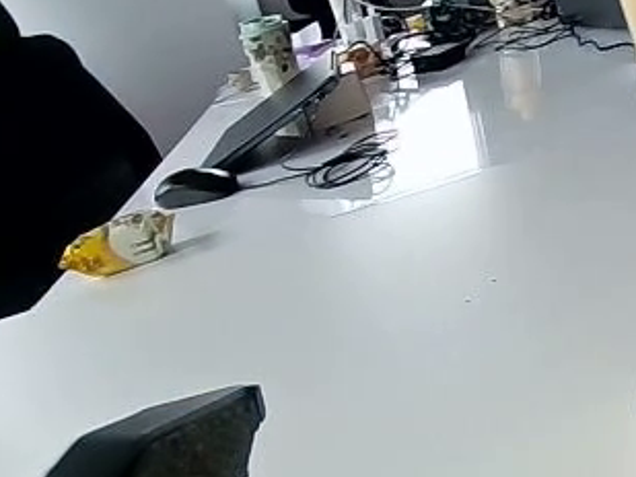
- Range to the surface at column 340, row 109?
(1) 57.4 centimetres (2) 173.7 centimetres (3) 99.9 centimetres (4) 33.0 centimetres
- 3
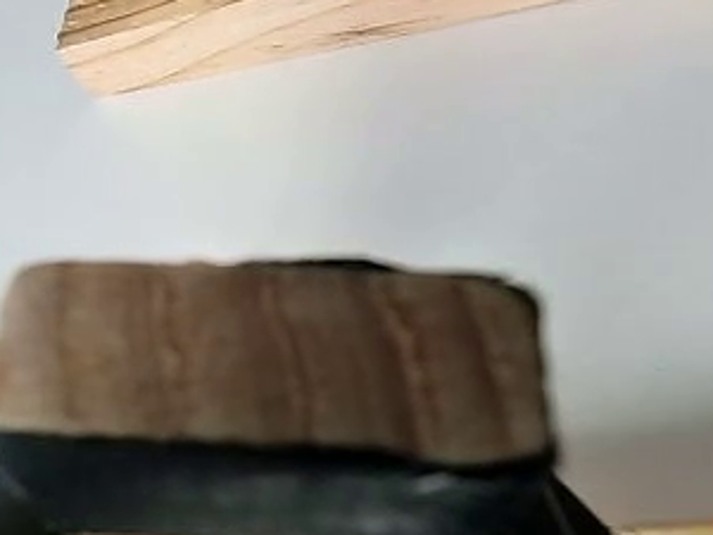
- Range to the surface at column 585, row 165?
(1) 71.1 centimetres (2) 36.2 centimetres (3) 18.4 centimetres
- 3
